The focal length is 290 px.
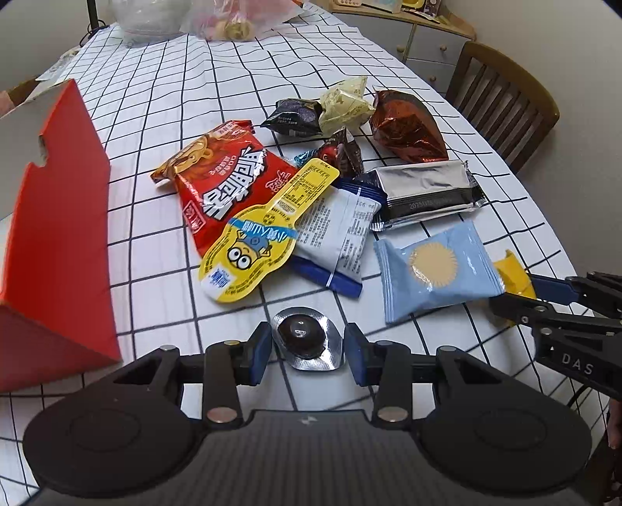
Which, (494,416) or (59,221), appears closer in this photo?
(494,416)

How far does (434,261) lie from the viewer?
182mm

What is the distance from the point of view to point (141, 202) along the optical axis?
0.716 feet

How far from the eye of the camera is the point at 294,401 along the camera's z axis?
157 millimetres

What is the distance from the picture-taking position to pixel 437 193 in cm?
21.8

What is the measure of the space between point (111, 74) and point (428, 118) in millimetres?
525

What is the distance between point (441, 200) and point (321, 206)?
10.2 centimetres

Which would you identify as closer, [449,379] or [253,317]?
[449,379]

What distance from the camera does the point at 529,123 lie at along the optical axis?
629 mm

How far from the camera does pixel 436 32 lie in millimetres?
668

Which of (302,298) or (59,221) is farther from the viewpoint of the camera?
(302,298)

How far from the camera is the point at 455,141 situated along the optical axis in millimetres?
305

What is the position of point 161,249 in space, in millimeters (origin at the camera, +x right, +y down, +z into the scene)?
(-109, -7, 198)

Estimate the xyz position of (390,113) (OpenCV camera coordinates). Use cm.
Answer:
(7.1, -12.5, 22.1)

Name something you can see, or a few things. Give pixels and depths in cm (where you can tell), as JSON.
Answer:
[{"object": "light blue packet", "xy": [435, 268], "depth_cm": 18.0}, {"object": "yellow Minion pack", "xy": [256, 241], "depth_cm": 18.5}, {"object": "checked tablecloth", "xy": [155, 116], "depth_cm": 28.2}, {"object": "red cardboard box", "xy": [50, 241]}, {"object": "silver pack", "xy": [423, 190], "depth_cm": 21.6}, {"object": "red noodle bag", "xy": [221, 183], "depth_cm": 20.2}]

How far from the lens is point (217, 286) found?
177mm

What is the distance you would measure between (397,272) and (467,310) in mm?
68

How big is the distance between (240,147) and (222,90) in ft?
0.550
